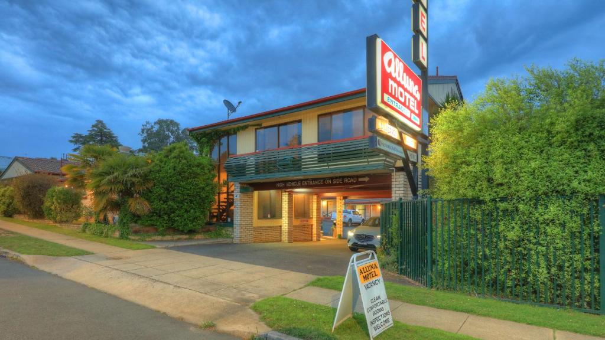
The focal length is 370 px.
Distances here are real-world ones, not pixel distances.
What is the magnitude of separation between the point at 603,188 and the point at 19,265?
513 inches

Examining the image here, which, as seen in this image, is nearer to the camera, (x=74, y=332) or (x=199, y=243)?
(x=74, y=332)

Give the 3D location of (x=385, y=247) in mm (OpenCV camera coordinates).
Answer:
(2305, 2141, 10289)

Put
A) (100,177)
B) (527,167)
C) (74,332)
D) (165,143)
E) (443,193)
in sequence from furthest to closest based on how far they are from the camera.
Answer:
(165,143) > (100,177) > (443,193) > (527,167) > (74,332)

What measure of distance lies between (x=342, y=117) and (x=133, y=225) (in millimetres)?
10059

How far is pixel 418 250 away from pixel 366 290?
378 centimetres

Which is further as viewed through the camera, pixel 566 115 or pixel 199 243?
pixel 199 243

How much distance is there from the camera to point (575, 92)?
5.97 metres

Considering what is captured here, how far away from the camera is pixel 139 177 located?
15.7m

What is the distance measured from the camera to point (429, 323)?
5078mm

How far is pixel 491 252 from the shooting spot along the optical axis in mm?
6242

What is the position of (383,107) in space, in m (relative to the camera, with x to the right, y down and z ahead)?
(1.58, -1.22, 7.23)

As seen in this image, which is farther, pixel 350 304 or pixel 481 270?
pixel 481 270

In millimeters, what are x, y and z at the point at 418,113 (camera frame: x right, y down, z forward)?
(2834, -1384, 9094)

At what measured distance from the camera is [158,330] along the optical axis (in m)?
5.16

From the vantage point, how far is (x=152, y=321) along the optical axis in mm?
5602

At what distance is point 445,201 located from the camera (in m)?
7.07

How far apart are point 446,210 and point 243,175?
36.2ft

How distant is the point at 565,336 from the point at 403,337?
6.48ft

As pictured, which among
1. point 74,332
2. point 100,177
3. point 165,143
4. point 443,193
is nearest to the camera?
point 74,332

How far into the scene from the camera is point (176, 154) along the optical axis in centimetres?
1658

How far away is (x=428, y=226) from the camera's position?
7363mm

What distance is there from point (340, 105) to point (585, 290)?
1043 cm
